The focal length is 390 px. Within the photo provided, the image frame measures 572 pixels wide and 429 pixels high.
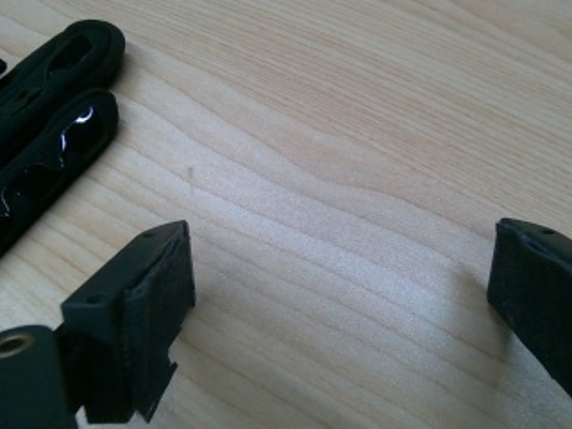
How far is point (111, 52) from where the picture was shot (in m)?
0.14

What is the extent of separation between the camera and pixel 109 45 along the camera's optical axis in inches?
5.43

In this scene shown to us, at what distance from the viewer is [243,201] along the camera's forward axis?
118 mm

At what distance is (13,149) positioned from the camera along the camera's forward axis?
11.8 cm

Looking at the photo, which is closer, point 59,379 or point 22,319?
point 59,379

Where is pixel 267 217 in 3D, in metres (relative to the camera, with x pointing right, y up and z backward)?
(-0.005, -0.001, -0.115)

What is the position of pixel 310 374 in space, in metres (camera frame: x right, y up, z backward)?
(0.006, -0.039, -0.094)

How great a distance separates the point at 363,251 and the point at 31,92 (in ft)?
0.37

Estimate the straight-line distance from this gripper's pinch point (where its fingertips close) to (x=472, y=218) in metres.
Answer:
0.04

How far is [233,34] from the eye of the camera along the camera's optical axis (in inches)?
6.17

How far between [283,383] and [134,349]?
43 millimetres

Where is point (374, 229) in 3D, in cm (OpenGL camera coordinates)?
(2.6, -0.4, -11.2)

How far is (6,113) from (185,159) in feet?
0.17

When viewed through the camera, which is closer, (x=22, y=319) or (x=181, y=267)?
(x=181, y=267)

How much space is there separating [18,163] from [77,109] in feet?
0.07

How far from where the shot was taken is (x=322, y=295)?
0.338 ft

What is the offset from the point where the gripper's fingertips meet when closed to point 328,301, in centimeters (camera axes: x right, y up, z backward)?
(-0.4, -1.6, 0.9)

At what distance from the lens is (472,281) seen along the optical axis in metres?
0.10

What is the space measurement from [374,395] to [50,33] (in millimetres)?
178

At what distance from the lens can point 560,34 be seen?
150mm

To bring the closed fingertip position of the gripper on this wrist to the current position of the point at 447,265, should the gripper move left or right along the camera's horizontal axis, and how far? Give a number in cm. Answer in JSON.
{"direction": "right", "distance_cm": 3.0}

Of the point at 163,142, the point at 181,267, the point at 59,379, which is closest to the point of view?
the point at 59,379

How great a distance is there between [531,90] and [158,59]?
0.14 metres

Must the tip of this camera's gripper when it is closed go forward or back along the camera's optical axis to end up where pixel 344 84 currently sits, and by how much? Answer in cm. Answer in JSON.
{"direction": "forward", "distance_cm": 2.9}

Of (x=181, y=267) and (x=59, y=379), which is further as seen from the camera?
(x=181, y=267)

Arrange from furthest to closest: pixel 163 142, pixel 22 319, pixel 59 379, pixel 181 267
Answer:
pixel 163 142 > pixel 22 319 > pixel 181 267 > pixel 59 379

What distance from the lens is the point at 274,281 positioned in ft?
0.35
